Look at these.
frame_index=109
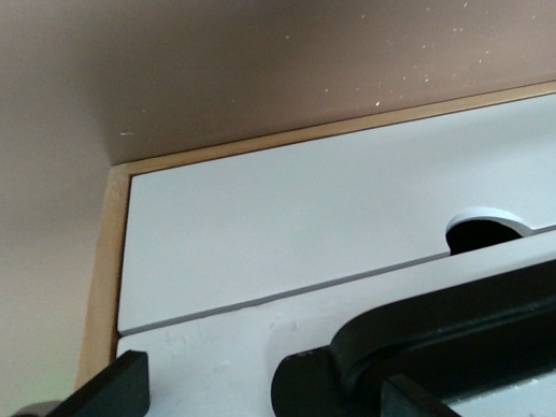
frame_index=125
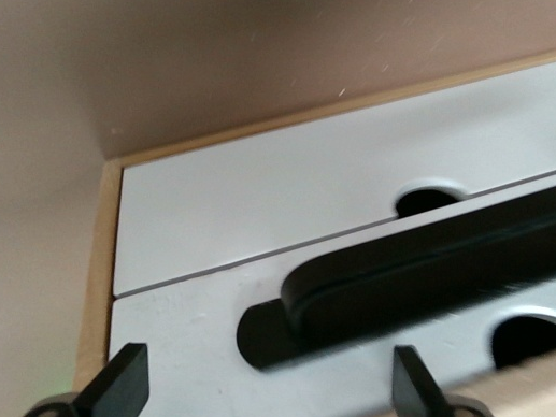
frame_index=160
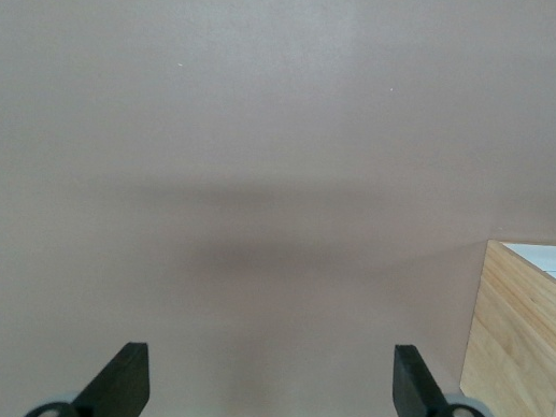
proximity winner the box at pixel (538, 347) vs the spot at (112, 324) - the box at pixel (538, 347)
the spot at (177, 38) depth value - 52 centimetres
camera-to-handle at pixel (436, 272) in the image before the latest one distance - 16 centimetres
